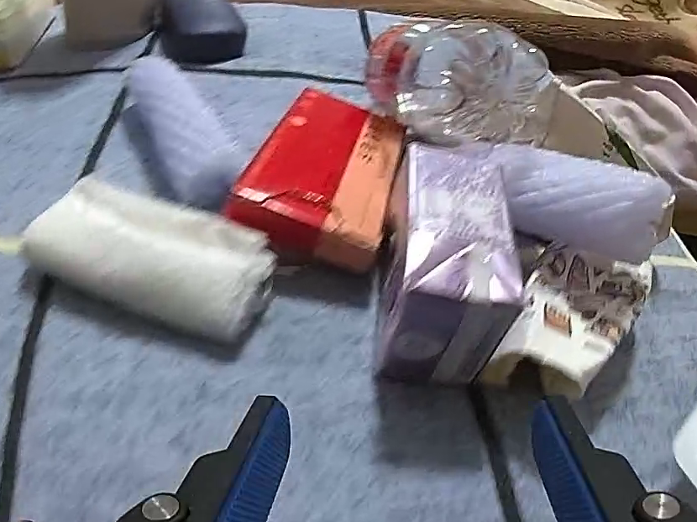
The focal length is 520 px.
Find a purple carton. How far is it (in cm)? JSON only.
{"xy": [451, 298], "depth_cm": 14.5}
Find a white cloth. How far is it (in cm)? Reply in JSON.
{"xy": [194, 271], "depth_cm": 16.5}
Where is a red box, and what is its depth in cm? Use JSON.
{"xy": [316, 188], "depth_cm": 19.8}
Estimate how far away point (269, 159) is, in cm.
20.1
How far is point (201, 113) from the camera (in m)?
0.216
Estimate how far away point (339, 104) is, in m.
0.257
